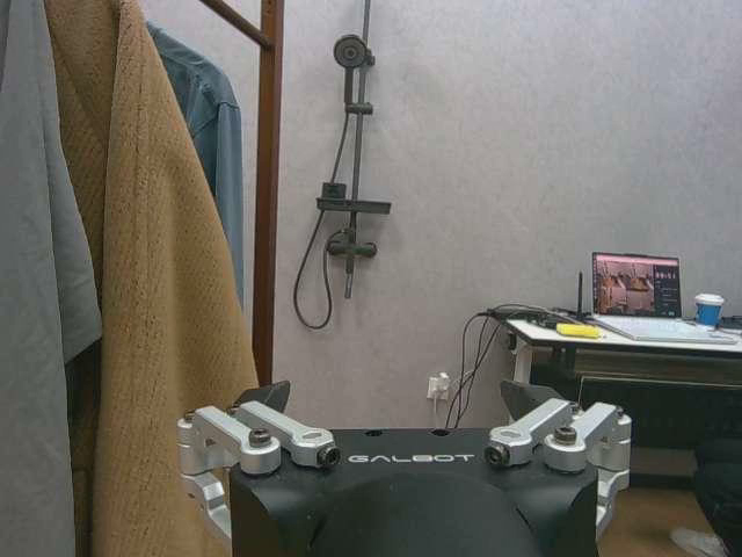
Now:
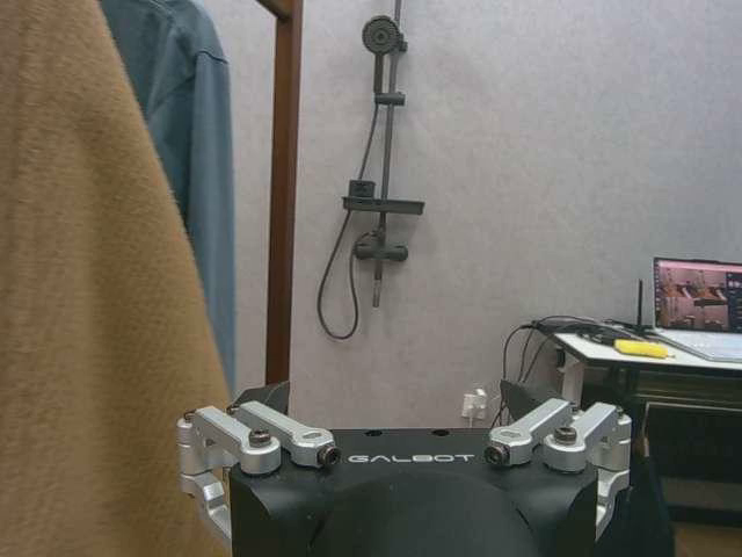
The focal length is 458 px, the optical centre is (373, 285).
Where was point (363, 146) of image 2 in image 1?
[335, 151]
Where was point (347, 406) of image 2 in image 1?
[322, 391]
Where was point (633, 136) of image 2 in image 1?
[575, 145]
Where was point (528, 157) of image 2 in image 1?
[484, 162]
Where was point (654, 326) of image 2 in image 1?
[592, 312]
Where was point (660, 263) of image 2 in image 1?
[597, 258]
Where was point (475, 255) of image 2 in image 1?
[438, 251]
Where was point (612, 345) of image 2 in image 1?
[554, 328]
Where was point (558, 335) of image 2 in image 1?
[509, 321]
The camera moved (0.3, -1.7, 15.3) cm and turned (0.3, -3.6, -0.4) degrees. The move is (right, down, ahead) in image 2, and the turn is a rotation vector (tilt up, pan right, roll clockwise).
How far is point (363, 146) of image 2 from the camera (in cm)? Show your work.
Match in image 1: (335, 151)
Lens distortion: small
Corrected for the turn = (335, 151) rotated by (-0.3, 3.6, 0.4) degrees = (365, 154)
Parallax in y = 154 - 146 = 8 px, too small to triangulate
Depth ≈ 162.6 cm
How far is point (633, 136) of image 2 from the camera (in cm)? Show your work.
Match in image 1: (575, 145)
Lens distortion: small
Corrected for the turn = (575, 145) rotated by (-0.3, 3.6, 0.4) degrees = (611, 145)
Parallax in x = 611 - 633 = -22 px
Pixels from centre = 611 - 373 = 238 px
Depth = (focal length · move right - pixels from centre · move ahead) / parallax = (458 · 0.3 - 238 · 15.3) / (-22) = (137.4 - 3641.4) / (-22) = -3504 / (-22) = 159.3 cm
